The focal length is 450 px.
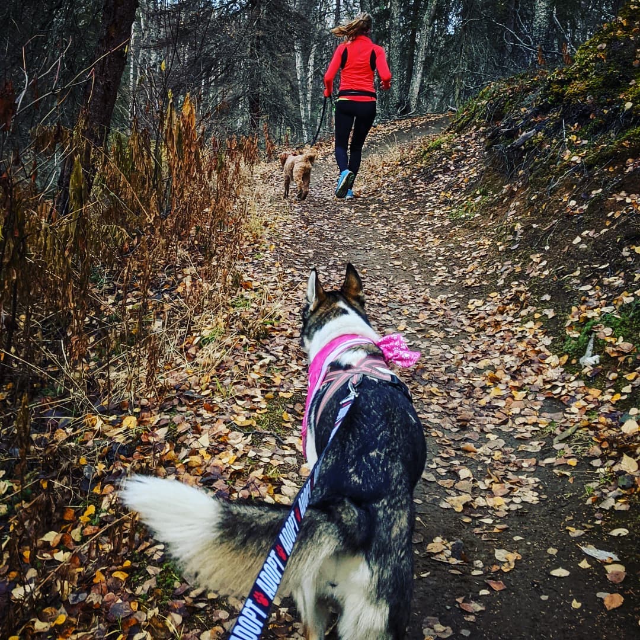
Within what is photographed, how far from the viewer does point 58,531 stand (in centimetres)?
284

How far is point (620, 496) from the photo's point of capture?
303 centimetres

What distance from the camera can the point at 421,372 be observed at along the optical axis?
5012mm

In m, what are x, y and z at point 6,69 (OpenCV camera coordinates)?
(-2.20, -1.76, 3.15)

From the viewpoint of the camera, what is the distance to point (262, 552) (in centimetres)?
164

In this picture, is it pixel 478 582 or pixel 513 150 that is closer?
pixel 478 582

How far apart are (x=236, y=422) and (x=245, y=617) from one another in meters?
2.70

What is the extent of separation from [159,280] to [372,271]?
348 centimetres

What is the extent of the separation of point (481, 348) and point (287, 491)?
299 cm

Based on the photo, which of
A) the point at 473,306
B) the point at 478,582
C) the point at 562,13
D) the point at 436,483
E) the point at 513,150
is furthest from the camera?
the point at 562,13

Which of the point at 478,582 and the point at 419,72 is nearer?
the point at 478,582

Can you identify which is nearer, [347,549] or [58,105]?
[347,549]

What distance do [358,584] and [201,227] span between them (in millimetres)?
5313

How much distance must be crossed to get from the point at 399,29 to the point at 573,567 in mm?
21606

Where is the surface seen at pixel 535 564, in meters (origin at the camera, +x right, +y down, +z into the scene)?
(1.36, 1.55, 2.84)

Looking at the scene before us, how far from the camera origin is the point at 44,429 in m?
3.44

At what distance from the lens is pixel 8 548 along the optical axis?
2521 mm

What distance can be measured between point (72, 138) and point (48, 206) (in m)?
0.72

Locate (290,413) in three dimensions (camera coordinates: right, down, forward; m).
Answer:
(-0.28, 0.88, 4.23)

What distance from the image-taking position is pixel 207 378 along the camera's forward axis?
14.1 feet

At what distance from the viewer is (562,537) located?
9.73ft

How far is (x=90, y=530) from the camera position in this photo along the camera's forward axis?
2.86 meters

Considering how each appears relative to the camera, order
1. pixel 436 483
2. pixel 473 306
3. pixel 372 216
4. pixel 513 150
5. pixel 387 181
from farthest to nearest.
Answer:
pixel 387 181
pixel 372 216
pixel 513 150
pixel 473 306
pixel 436 483
